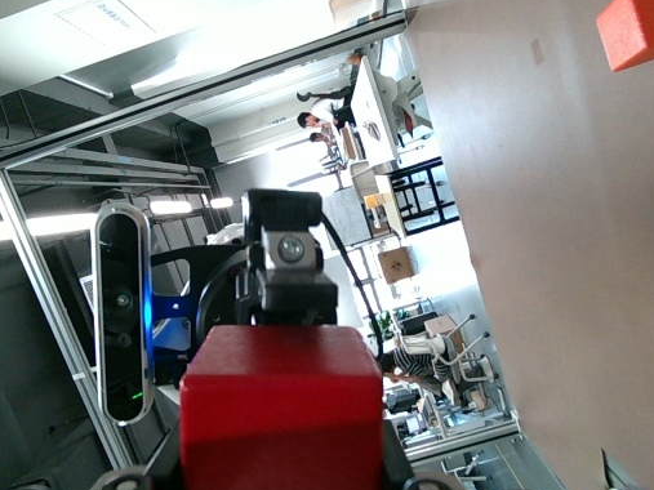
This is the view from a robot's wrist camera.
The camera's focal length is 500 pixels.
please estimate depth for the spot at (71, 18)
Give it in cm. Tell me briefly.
The z-distance from the camera to the spot at (71, 18) is 264 centimetres.

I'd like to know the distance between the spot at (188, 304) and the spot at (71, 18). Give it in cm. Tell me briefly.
A string stretched from the spot at (188, 304) to the spot at (71, 18) would measure 294 centimetres.

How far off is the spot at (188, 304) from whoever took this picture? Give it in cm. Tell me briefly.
From the viewpoint of this photo, the spot at (188, 304) is 29 centimetres away.

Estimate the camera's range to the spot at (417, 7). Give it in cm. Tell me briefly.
The spot at (417, 7) has a depth from the camera of 113 centimetres.

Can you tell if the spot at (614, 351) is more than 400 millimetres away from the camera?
yep

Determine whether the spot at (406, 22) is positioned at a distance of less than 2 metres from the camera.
yep

